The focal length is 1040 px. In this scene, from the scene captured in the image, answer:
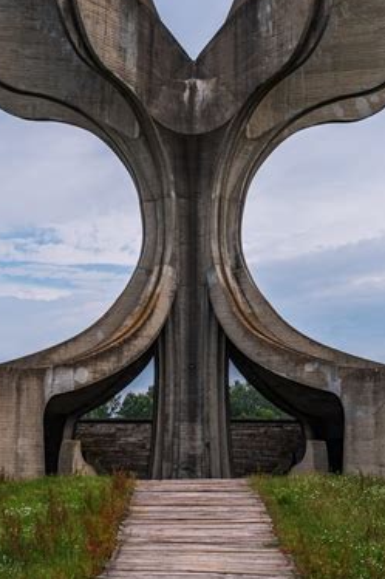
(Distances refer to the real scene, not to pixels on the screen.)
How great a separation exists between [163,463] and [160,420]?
79 cm

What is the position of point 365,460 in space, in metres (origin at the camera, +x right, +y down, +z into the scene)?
(2.59, 2.54, 15.72)

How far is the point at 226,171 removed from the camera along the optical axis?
62.7 feet

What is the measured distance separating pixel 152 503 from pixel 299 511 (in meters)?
1.68

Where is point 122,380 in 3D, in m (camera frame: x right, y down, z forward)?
(-1.24, 1.60, 18.65)

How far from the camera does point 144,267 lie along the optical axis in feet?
62.7

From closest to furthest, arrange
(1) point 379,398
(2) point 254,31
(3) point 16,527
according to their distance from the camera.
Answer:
(3) point 16,527 → (1) point 379,398 → (2) point 254,31

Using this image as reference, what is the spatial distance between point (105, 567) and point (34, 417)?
8688mm

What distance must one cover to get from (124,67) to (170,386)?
225 inches

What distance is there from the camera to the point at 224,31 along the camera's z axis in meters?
19.3

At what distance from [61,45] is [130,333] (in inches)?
233

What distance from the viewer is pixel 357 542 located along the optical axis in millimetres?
8720

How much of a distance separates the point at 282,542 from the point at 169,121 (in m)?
11.5

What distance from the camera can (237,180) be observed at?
1930 cm

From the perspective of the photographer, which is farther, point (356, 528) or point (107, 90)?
point (107, 90)

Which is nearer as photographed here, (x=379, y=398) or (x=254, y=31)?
(x=379, y=398)

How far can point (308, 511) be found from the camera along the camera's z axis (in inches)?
406

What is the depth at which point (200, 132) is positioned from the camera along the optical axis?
19188 mm

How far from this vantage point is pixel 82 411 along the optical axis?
18.1 metres

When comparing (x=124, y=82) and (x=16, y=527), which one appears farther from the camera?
(x=124, y=82)

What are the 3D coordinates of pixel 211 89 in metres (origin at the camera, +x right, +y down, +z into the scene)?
(0.35, -3.77, 19.26)

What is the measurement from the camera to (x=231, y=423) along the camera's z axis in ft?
68.3

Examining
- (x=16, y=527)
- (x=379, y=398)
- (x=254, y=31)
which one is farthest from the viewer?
(x=254, y=31)
